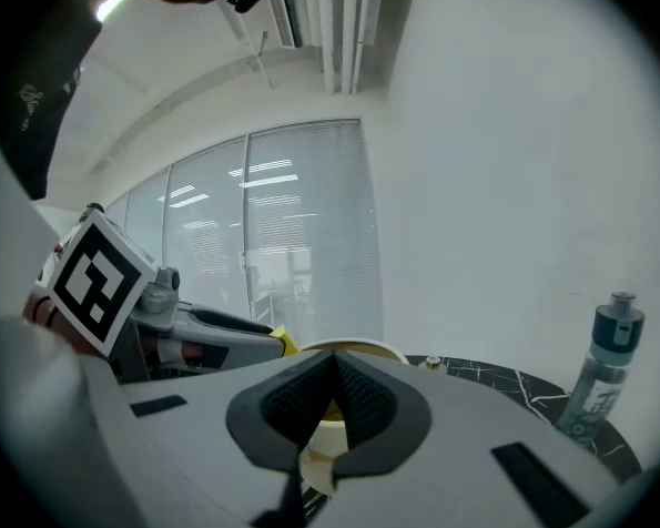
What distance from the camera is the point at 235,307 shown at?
1.345 meters

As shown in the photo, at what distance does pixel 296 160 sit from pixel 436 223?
1.235 meters

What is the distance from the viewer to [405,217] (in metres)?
1.166

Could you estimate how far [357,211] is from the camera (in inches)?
50.95

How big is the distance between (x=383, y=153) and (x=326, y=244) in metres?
0.908

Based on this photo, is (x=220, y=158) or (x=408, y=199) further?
(x=220, y=158)

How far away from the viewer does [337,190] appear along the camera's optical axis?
1.310 metres

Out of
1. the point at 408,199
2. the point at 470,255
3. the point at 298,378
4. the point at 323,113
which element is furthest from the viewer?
the point at 323,113

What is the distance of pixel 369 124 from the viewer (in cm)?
125.1

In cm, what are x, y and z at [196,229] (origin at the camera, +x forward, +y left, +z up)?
(138.5, 129.5, 34.4)

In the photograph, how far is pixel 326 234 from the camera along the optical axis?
1311 millimetres

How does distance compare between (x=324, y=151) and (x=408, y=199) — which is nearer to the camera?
(x=408, y=199)

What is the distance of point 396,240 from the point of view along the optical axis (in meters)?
1.183

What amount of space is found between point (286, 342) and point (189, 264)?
1.826 metres

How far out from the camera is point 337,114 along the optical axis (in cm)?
128.6

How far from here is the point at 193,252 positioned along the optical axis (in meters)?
1.381

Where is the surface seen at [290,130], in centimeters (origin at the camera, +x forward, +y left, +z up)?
(134.9, 39.1, 127.9)

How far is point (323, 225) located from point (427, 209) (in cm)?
76.5

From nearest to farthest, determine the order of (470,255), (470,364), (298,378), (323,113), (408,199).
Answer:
1. (298,378)
2. (470,364)
3. (470,255)
4. (408,199)
5. (323,113)

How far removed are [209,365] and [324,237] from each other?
1244 mm

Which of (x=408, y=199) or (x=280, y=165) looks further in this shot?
(x=280, y=165)

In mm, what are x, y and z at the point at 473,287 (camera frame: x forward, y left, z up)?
(584, -618, -101)

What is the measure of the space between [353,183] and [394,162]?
0.386 meters
